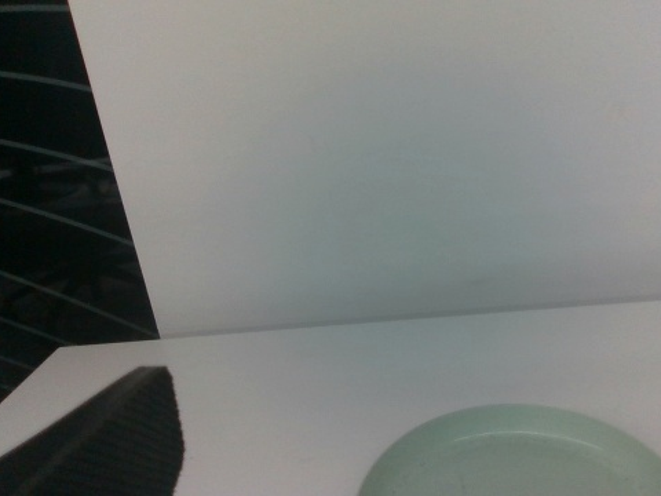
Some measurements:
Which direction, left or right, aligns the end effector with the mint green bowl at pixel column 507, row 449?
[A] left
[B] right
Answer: B
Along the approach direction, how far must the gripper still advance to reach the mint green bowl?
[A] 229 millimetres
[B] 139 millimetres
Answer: A
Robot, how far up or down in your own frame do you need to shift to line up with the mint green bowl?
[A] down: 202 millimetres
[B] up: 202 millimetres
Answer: A
